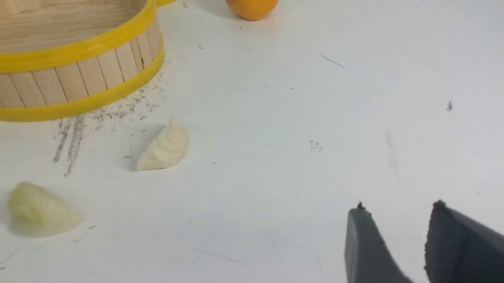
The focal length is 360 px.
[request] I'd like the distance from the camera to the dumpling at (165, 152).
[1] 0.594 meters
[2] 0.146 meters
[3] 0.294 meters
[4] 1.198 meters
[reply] [3]
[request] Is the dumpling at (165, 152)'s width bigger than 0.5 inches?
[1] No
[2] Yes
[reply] [2]
